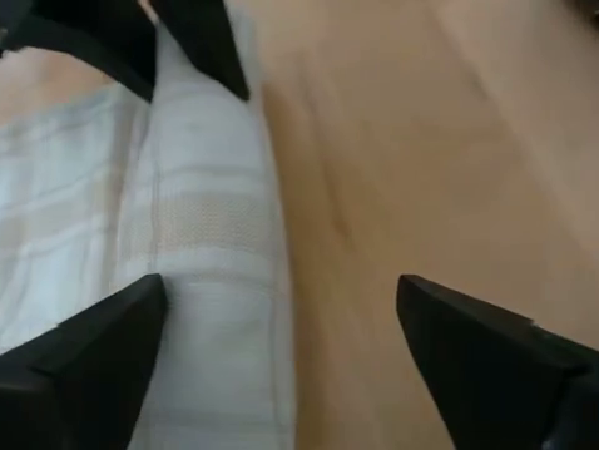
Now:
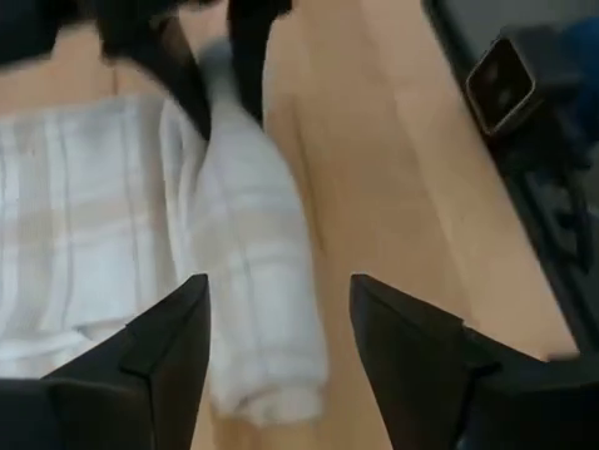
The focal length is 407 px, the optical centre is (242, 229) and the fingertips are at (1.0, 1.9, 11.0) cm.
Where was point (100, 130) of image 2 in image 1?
[80, 126]
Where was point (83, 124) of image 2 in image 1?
[65, 121]
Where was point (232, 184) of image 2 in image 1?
[165, 165]
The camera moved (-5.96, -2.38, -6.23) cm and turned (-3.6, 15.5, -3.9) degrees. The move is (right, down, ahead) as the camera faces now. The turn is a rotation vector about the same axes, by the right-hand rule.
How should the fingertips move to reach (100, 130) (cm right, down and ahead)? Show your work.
Match in image 1: (80, 126)
Lens distortion: small
With the camera's turn undone = (80, 126) rotated by (3.6, -15.5, 3.9) degrees = (-62, 61)
Parallax in x = -62 - 100 = -162 px
Pixels from centre = -62 - 242 = -304 px
Depth = (focal length * move right - pixels from centre * move ahead) / parallax = (407 * (-5.96) - (-304) * (-6.23)) / (-162) = (-2425.72 - 1893.92) / (-162) = -4319.64 / (-162) = 26.7 cm
Right of the camera = (x - centre x) * depth / focal length = (100 - 242) * 26.7 / 407 = -9.3 cm
Down from the camera = (y - centre y) * depth / focal length = (130 - 229) * 26.7 / 407 = -6.5 cm
Offset = (right, down, depth) - fingertips = (-9.3, -6.5, 26.7) - (1.0, 1.9, 11.0) = (-10.3, -8.4, 15.7) cm
Between the fingers? no
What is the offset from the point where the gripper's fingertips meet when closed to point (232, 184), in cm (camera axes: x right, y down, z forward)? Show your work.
Match in image 1: (165, 165)
Lens distortion: small
With the camera's turn undone = (165, 165) rotated by (3.6, -15.5, 3.9) degrees = (46, 121)
Parallax in x = 46 - 232 = -186 px
Pixels from centre = 46 - 242 = -196 px
Depth = (focal length * move right - pixels from centre * move ahead) / parallax = (407 * (-5.96) - (-196) * (-6.23)) / (-186) = (-2425.72 - 1221.08) / (-186) = -3646.8 / (-186) = 19.6 cm
Right of the camera = (x - centre x) * depth / focal length = (232 - 242) * 19.6 / 407 = -0.5 cm
Down from the camera = (y - centre y) * depth / focal length = (184 - 229) * 19.6 / 407 = -2.2 cm
Offset = (right, down, depth) - fingertips = (-0.5, -2.2, 19.6) - (1.0, 1.9, 11.0) = (-1.5, -4.1, 8.6) cm
Between the fingers? no
